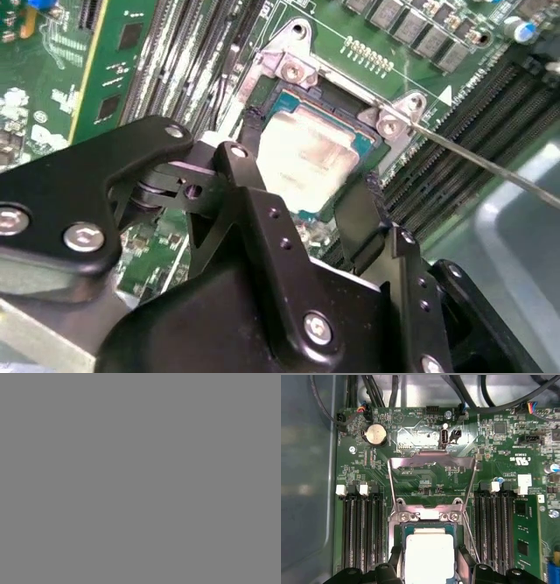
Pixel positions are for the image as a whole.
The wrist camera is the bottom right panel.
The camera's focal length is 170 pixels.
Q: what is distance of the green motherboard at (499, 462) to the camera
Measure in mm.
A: 170 mm
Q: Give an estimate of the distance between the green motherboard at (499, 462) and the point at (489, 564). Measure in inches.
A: 3.8 in
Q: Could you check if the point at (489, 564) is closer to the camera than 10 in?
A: yes
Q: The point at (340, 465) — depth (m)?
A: 0.169 m
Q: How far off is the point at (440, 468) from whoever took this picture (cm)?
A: 16.9 cm
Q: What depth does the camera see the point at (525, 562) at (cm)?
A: 14.3 cm
